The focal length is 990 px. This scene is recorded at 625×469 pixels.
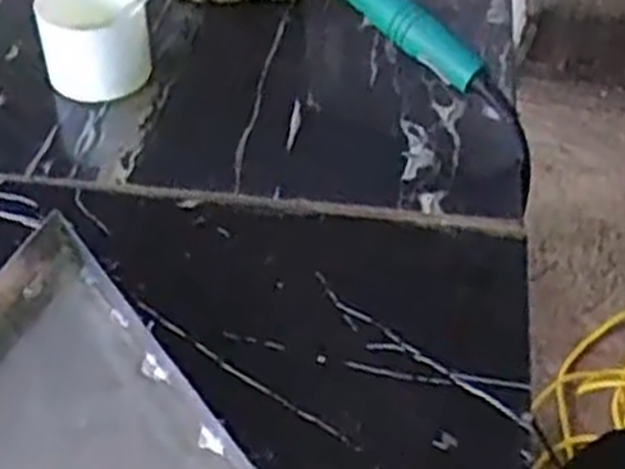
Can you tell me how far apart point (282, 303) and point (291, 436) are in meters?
0.077

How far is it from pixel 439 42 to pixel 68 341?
0.854 feet

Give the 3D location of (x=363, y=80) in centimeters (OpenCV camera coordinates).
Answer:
(3.2, -9.8, 62.5)

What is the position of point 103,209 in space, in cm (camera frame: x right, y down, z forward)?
(-11.4, -1.4, 53.6)

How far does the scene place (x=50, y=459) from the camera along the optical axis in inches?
16.75

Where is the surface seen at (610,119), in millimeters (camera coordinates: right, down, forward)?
(480, -185, 1602)

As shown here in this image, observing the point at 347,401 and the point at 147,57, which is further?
the point at 147,57

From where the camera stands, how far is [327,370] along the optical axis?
18.41 inches

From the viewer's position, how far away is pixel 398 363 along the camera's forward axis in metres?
0.470

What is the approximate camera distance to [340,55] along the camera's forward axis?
0.637m

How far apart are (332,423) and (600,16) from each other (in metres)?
1.278

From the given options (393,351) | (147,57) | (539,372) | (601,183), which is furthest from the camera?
(601,183)

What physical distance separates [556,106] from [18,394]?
4.301 ft

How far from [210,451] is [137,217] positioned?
15.1cm

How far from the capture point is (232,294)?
49.7 centimetres

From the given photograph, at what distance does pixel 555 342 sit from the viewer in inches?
48.67

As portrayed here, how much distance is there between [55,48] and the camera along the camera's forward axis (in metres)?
0.586

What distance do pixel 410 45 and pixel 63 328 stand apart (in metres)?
0.252

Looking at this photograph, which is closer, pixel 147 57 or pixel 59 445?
pixel 59 445

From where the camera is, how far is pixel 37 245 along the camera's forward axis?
0.505 meters

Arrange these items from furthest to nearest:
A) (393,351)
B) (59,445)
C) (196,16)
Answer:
(196,16) → (393,351) → (59,445)

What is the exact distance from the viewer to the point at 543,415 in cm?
114.6

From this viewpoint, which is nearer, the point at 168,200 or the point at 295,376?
the point at 295,376
